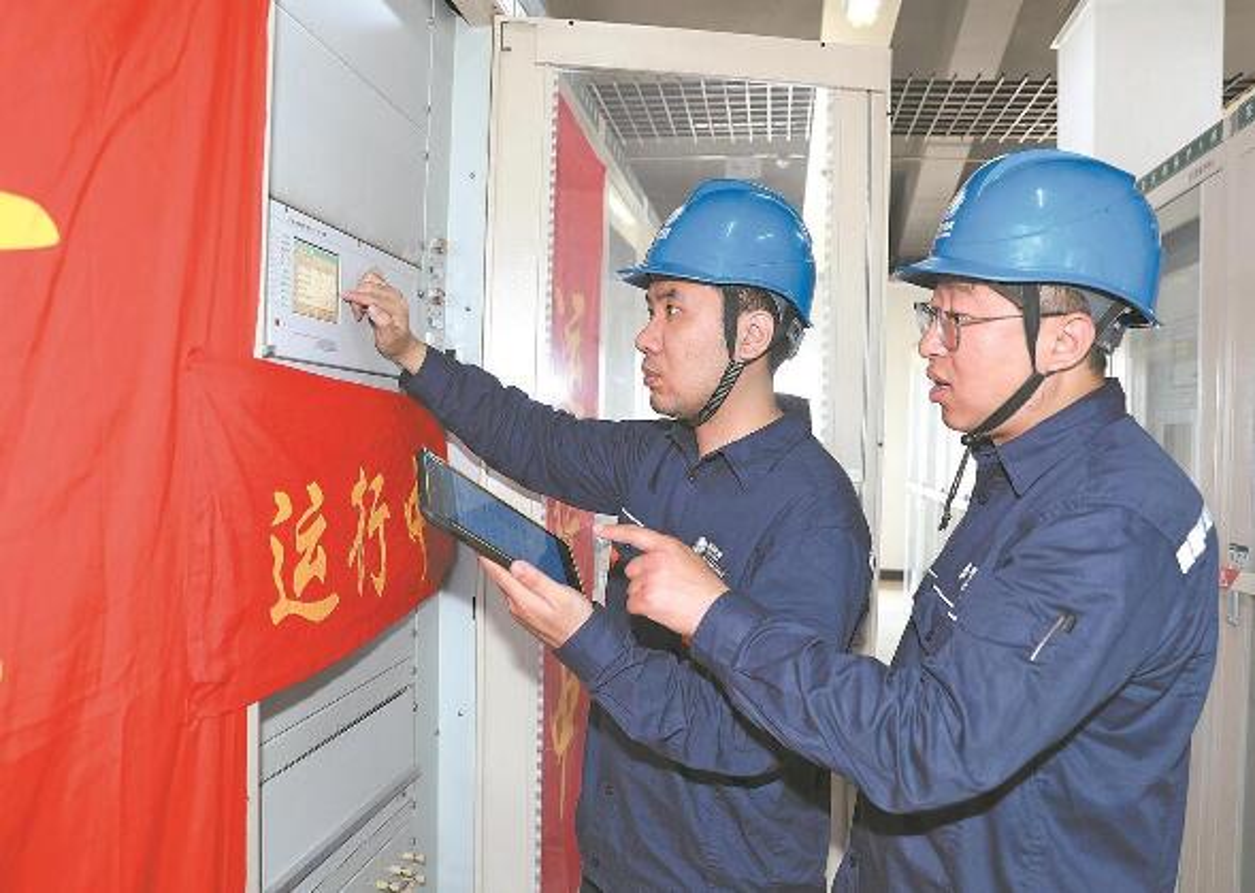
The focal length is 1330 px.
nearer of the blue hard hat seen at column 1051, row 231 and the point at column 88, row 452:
the point at column 88, row 452
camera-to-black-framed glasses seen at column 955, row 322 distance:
1.3 metres
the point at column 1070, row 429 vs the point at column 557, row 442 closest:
the point at column 1070, row 429
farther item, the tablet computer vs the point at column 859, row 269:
the point at column 859, row 269
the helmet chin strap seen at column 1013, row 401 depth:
1.3 metres
